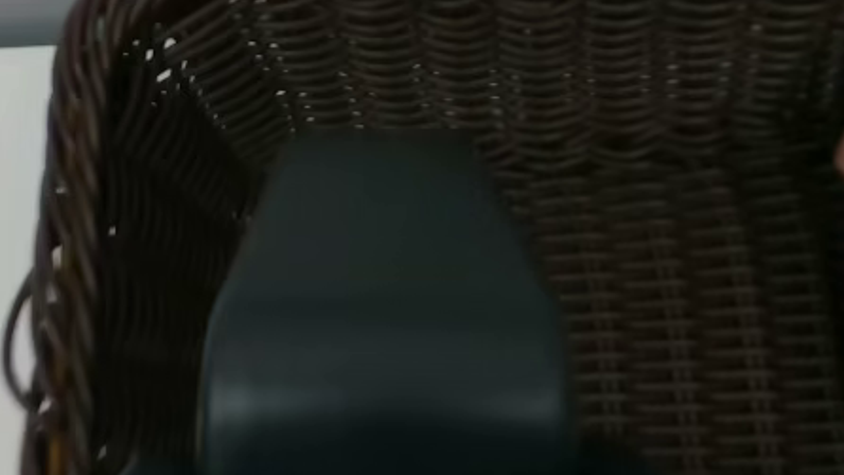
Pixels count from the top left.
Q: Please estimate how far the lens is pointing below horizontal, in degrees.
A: about 76 deg
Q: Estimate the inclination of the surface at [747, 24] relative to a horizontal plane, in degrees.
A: about 77 deg
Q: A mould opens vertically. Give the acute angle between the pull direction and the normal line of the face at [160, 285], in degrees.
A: about 82 deg
